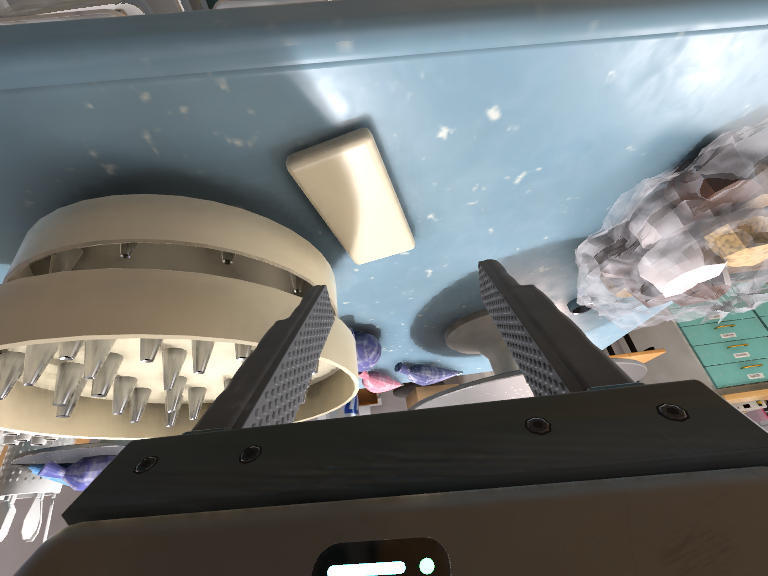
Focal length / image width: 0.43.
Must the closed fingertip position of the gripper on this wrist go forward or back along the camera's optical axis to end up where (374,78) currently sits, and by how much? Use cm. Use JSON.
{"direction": "forward", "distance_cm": 2.0}

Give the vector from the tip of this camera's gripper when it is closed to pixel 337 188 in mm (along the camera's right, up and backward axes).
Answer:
(-50, 83, -76)

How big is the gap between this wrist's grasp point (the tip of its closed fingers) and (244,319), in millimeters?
97

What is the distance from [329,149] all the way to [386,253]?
0.139 metres

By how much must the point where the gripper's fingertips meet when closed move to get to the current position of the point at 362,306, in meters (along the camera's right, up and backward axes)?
(-0.043, -0.025, -0.294)

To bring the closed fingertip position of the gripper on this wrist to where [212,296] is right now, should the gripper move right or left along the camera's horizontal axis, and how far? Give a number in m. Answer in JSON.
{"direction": "left", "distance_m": 0.113}

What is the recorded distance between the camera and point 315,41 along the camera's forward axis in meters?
0.209

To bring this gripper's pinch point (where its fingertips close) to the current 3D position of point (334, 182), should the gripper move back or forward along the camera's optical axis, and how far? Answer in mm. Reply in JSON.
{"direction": "forward", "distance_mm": 70}

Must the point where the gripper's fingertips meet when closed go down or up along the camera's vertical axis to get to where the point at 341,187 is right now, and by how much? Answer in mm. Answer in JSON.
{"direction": "up", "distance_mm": 84}

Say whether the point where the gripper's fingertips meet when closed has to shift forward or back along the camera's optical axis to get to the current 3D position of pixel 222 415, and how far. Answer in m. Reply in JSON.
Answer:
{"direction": "back", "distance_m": 0.104}

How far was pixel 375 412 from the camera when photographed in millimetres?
2691

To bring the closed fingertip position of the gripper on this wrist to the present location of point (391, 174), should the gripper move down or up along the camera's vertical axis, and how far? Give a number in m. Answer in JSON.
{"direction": "up", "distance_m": 0.100}

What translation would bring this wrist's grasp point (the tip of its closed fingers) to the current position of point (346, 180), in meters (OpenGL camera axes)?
(-0.042, 0.088, -0.070)

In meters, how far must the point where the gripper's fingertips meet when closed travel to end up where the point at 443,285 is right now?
0.280

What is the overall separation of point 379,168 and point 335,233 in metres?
0.085

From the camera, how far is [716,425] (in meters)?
0.060

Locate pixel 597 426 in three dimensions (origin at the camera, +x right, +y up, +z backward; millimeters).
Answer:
(39, -26, -64)

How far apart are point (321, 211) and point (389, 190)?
6.2 centimetres

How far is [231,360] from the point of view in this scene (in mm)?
326

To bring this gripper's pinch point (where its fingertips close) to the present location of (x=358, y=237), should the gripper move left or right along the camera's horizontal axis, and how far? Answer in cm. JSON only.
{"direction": "left", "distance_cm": 3.7}
